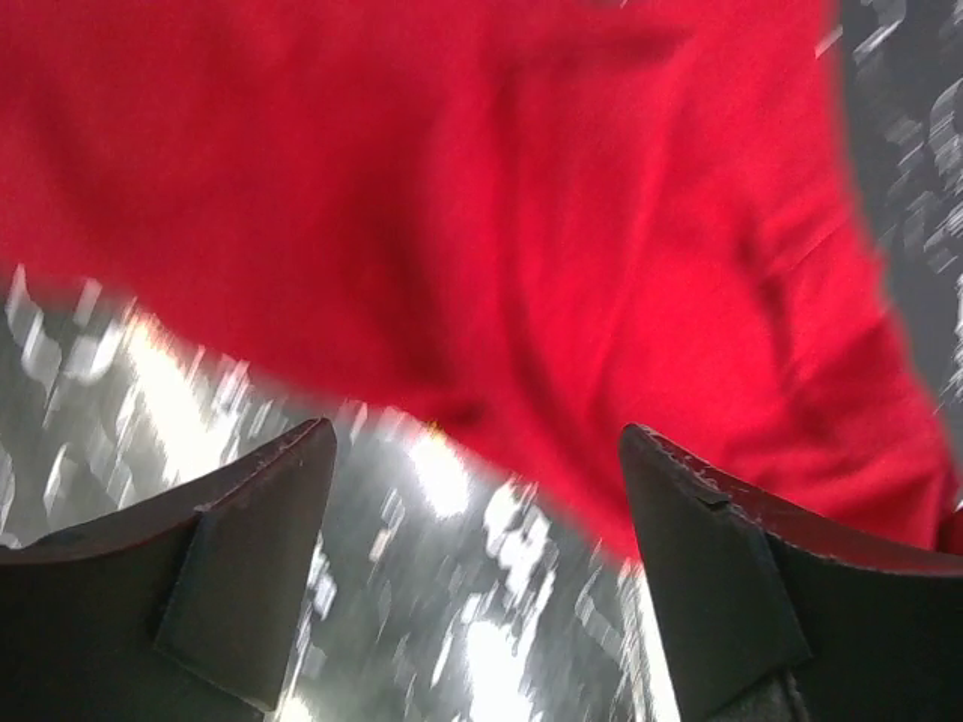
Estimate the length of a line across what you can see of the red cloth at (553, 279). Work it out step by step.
Actual size ~ 35.7 cm
Edge pixels: (56, 279), (880, 279)
Apparent size = 880 - 56 = 824 px
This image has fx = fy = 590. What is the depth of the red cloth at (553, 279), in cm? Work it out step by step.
Distance = focal length * actual size / apparent size = 590 * 35.7 / 824 = 25.6 cm
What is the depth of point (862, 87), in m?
0.27
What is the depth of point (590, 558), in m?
0.29
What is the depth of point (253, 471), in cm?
10.6
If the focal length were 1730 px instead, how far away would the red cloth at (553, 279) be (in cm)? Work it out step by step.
Distance = focal length * actual size / apparent size = 1730 * 35.7 / 824 = 75.0 cm
